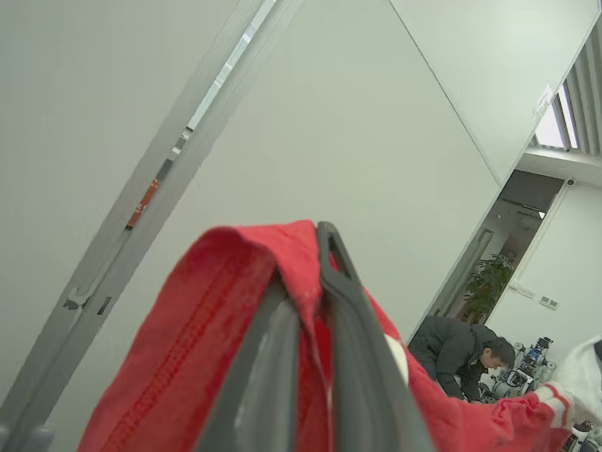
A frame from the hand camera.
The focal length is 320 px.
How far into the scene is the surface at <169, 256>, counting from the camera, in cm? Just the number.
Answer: 54.7
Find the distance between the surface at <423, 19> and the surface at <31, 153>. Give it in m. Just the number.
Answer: 0.787
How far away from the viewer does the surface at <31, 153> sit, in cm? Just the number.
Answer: 40.5
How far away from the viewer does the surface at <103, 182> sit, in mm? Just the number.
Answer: 461
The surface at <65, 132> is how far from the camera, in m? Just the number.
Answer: 0.418
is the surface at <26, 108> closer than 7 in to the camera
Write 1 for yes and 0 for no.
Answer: 0
